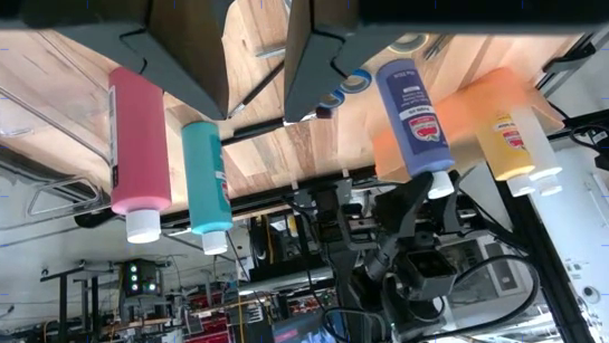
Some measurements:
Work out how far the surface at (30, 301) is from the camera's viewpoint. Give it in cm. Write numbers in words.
Five hundred twelve centimetres
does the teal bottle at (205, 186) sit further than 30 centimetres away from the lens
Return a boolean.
True
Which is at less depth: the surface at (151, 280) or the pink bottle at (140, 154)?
The pink bottle at (140, 154)
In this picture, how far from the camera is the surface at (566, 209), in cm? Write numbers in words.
Three hundred sixty-six centimetres
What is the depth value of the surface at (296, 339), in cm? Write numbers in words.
One hundred fourteen centimetres
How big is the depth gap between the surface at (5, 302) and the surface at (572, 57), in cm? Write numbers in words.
Four hundred forty-nine centimetres
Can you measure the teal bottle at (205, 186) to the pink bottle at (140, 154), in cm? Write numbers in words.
Twelve centimetres
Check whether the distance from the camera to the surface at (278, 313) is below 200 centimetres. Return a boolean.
True
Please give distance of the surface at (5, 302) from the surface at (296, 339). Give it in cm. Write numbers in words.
Five hundred ninety-two centimetres
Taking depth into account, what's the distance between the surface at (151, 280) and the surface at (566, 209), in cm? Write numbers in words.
Four hundred eighty centimetres
